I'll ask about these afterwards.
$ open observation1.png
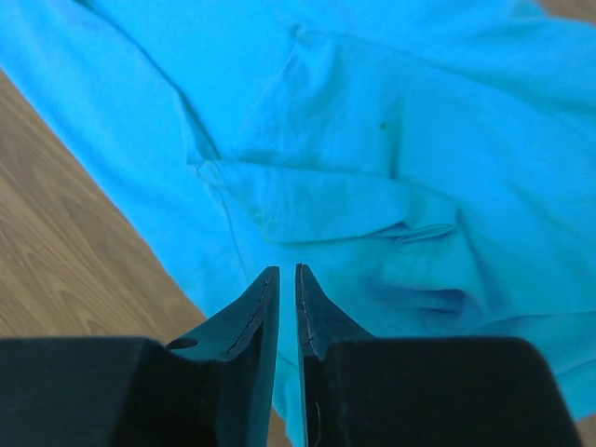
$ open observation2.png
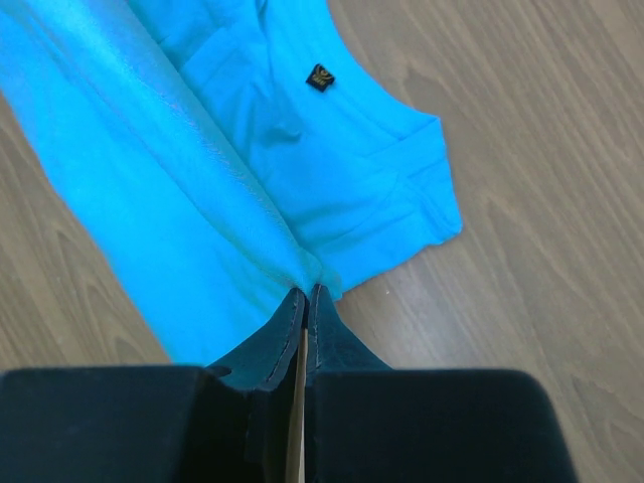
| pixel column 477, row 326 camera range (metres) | 0.27 |
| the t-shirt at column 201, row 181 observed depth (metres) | 0.15 |
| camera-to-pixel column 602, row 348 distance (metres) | 0.27 |
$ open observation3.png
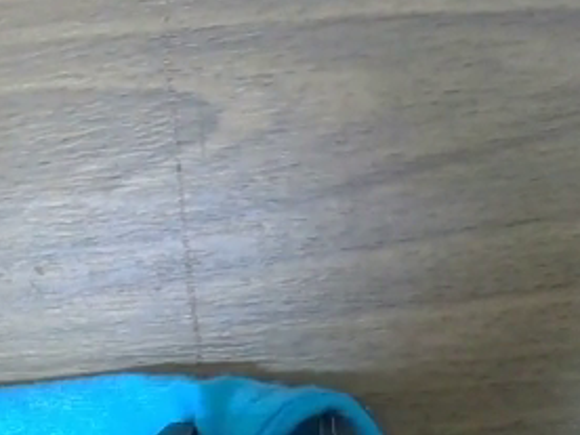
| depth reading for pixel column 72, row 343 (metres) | 0.16 |
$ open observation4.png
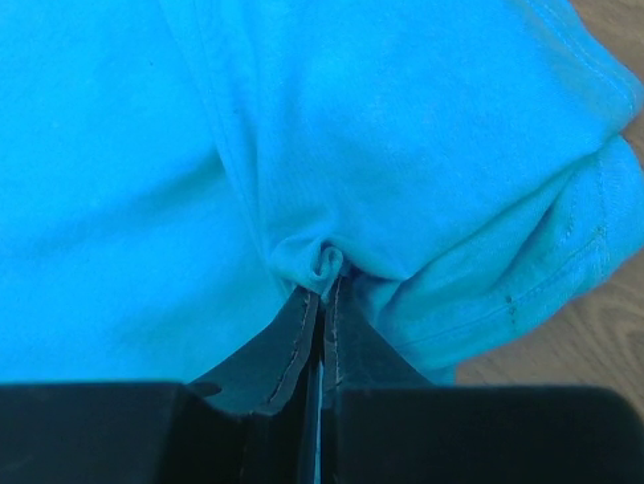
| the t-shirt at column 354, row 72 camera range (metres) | 0.15 |
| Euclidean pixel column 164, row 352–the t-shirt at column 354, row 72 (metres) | 0.11 |
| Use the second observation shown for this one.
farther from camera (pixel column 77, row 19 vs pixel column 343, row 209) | pixel column 343, row 209 |
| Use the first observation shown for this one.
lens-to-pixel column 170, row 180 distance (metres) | 0.24 |
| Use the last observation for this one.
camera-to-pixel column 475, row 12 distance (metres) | 0.15 |
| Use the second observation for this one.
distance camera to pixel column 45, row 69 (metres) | 0.23 |
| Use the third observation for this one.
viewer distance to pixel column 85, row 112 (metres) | 0.16 |
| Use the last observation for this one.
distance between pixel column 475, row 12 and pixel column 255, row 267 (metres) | 0.10 |
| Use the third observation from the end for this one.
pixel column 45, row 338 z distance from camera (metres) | 0.30 |
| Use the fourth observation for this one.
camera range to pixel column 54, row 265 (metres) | 0.18 |
